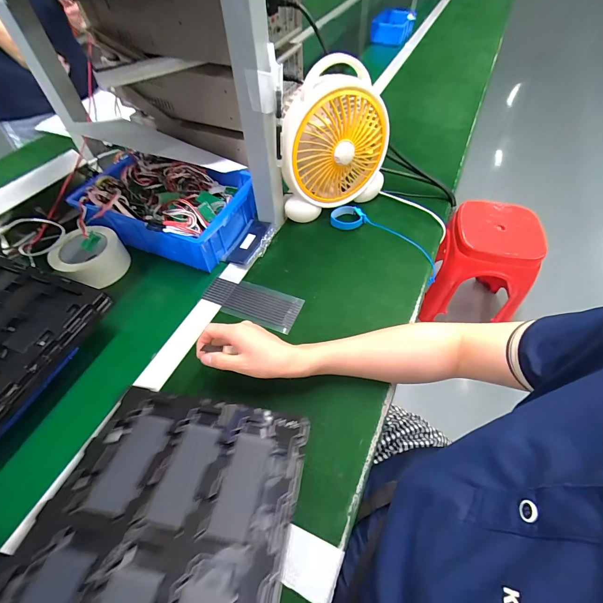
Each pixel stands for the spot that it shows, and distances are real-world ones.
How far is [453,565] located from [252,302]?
418 mm

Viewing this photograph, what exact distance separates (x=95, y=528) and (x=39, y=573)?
42mm

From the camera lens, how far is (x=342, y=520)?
0.349 meters

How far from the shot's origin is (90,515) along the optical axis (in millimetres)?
280

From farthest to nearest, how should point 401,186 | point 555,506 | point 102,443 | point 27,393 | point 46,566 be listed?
point 401,186, point 27,393, point 102,443, point 46,566, point 555,506

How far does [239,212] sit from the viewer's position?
609 mm

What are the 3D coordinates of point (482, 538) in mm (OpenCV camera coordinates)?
(118, 153, 201)

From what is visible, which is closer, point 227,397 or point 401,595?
point 401,595

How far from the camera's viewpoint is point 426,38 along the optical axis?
135.6 cm

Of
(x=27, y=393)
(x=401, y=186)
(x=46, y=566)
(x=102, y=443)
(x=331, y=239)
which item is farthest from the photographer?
(x=401, y=186)

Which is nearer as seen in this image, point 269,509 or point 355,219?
point 269,509

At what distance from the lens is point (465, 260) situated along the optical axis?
3.500ft

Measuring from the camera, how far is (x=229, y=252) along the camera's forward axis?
23.62 inches

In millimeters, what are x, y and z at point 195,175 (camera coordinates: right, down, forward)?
(-191, -227, 584)

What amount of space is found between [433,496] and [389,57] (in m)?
1.556

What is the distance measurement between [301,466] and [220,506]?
84mm

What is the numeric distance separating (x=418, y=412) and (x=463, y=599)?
1.691ft

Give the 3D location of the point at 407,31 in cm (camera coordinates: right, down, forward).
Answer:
(42.2, -106.9, 127.6)

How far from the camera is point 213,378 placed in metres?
0.451

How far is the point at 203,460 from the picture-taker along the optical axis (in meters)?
0.323

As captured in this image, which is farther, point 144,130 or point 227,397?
point 144,130

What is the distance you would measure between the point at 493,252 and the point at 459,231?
13.4 centimetres

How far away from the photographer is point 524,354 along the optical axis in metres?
0.324
